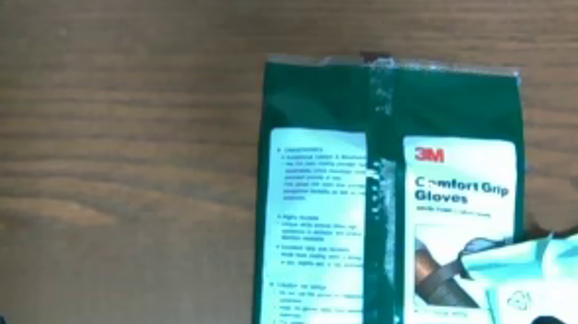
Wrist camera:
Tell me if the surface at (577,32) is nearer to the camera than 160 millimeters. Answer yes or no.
no

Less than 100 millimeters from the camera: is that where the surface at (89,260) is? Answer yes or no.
no

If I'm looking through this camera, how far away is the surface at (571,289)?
309 millimeters

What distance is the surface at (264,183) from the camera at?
335 millimeters

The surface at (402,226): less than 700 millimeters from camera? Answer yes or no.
yes

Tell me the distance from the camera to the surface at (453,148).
336 millimeters

